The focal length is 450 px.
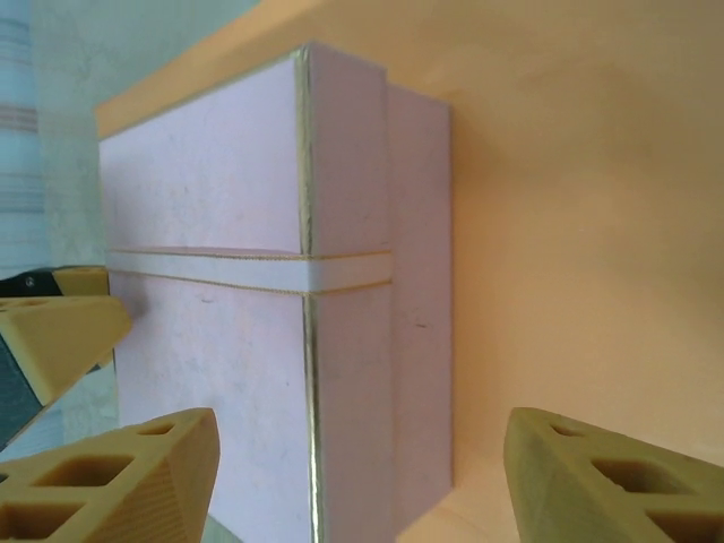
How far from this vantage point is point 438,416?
0.158 metres

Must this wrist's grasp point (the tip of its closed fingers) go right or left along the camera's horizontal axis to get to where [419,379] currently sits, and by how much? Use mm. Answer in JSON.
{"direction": "right", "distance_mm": 19}

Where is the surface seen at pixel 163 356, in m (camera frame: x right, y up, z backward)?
(-0.078, -0.035, -0.176)

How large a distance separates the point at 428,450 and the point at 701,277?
97 mm

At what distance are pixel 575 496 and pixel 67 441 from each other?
71.1 centimetres

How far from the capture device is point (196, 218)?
0.482 feet

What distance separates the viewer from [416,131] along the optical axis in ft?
0.464

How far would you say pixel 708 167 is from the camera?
0.109m

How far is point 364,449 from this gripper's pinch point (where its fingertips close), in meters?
0.037

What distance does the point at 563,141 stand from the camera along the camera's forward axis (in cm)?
13.2

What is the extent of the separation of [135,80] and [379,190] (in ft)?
1.002

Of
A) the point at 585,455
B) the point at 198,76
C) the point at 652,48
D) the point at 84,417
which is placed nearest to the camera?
the point at 585,455

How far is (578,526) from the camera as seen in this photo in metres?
0.065

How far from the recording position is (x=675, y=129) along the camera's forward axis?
11.3 centimetres

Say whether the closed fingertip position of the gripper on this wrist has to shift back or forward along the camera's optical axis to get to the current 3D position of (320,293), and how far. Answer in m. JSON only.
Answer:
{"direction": "forward", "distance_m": 0.018}

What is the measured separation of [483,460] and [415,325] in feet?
0.194

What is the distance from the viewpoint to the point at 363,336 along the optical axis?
124 millimetres

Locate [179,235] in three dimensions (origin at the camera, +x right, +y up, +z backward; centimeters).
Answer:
(-6.4, 1.2, -15.7)

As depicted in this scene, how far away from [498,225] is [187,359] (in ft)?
0.393

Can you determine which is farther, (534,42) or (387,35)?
(387,35)

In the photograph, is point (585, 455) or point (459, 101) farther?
point (459, 101)

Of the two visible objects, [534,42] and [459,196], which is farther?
[459,196]

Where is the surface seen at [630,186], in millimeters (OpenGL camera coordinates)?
(74, 23, -121)

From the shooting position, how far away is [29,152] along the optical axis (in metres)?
0.571

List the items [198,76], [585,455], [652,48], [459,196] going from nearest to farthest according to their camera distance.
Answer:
1. [585,455]
2. [652,48]
3. [459,196]
4. [198,76]

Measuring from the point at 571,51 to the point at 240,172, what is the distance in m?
0.102

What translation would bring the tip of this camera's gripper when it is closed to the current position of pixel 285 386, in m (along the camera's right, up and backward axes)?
(-0.021, 0.002, -0.028)
